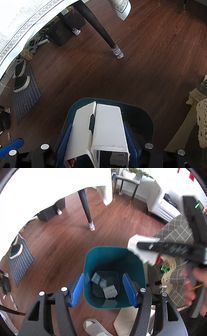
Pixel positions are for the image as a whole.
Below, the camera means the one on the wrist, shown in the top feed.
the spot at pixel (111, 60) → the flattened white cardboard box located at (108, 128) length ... 635 mm.
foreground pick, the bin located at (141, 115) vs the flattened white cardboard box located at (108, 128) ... The flattened white cardboard box.
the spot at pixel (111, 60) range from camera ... 699 mm.
